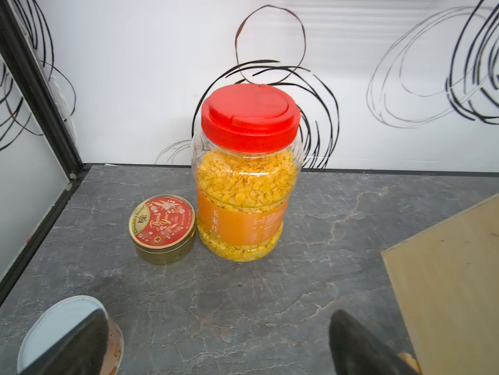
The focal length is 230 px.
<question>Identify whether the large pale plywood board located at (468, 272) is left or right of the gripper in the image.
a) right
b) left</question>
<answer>a</answer>
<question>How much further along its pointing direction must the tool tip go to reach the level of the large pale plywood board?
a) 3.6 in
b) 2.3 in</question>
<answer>a</answer>
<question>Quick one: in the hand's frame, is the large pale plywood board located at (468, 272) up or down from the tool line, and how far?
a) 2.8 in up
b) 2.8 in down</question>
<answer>b</answer>
